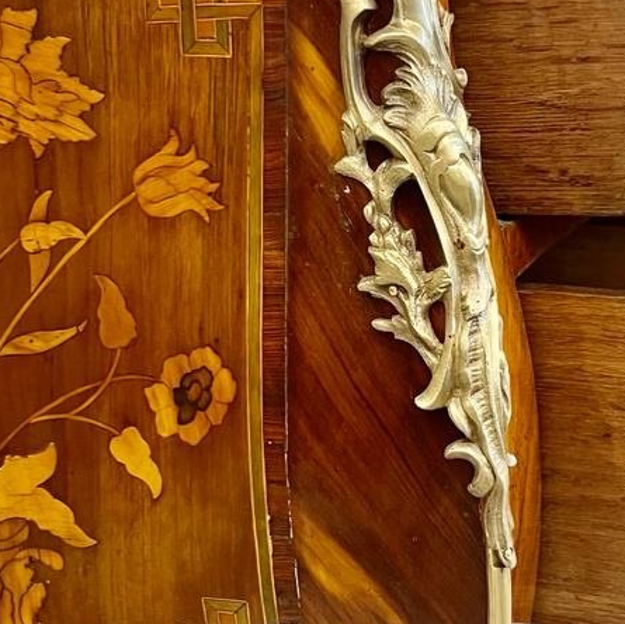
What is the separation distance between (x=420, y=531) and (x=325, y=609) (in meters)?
0.06

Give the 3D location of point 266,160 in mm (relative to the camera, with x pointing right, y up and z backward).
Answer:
(-18, 59, -558)

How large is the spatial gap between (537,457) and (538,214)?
0.36ft

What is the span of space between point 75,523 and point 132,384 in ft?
0.24

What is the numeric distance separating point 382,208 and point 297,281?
5cm

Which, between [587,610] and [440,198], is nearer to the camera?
[440,198]

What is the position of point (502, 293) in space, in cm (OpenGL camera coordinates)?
(8, 1, -59)

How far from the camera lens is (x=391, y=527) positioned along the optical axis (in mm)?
602

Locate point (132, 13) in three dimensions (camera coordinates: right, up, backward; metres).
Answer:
(-0.07, 0.11, -0.55)

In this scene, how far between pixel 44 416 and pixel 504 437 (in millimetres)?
194

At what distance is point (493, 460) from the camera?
0.57 meters

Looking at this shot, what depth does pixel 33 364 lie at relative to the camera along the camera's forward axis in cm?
61

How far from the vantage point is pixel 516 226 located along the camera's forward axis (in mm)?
651

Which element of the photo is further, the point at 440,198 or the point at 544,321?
the point at 544,321

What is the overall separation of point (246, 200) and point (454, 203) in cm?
8

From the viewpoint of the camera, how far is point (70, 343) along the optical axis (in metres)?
0.60

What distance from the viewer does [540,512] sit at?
652mm

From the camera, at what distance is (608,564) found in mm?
648

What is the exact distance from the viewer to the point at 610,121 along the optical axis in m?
0.59

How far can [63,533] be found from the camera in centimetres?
63
